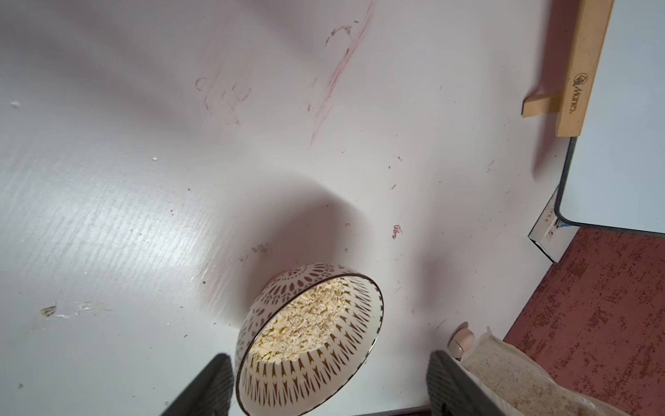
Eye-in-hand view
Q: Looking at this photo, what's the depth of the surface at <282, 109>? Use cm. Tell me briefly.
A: Around 17.8 cm.
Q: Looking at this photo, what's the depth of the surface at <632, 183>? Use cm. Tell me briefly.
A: Around 31.6 cm.
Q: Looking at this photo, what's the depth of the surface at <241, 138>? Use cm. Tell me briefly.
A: Around 17.1 cm.
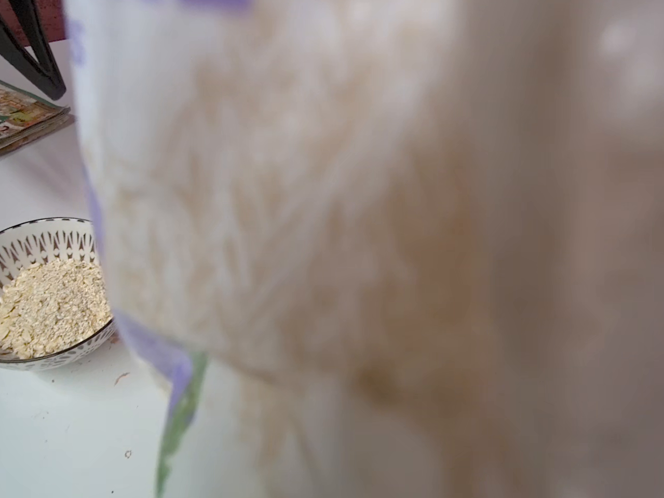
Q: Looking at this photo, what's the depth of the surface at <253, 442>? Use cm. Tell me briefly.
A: Around 9.8 cm.
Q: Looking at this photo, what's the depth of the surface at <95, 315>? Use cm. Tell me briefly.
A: Around 23.0 cm.
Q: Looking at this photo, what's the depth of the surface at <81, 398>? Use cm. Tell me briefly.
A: Around 22.2 cm.
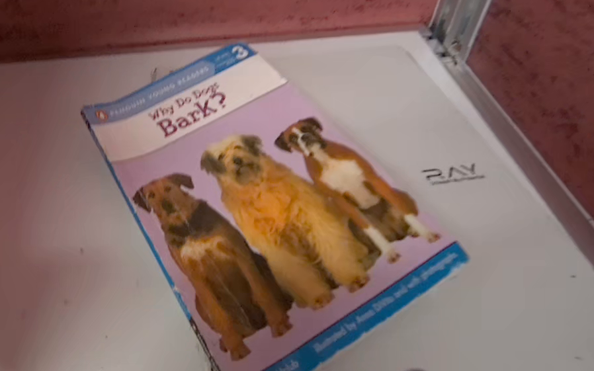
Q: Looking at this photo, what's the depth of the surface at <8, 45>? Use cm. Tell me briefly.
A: Around 39.6 cm.
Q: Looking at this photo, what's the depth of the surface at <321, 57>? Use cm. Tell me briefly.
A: Around 44.3 cm.
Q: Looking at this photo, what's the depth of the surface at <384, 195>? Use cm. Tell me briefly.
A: Around 30.6 cm.
